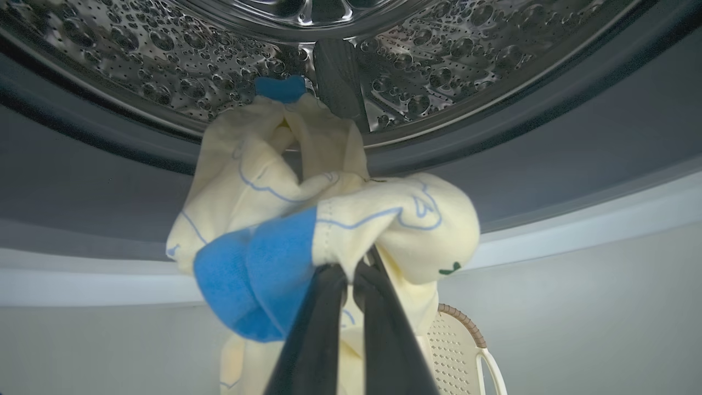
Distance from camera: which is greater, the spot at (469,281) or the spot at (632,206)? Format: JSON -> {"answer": "spot at (469,281)"}
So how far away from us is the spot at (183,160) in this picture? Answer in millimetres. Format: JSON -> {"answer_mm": 203}
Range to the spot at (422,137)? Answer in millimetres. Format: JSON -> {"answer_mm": 235}
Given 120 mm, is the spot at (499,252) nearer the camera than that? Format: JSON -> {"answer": false}
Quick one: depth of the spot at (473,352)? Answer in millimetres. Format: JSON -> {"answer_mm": 357}
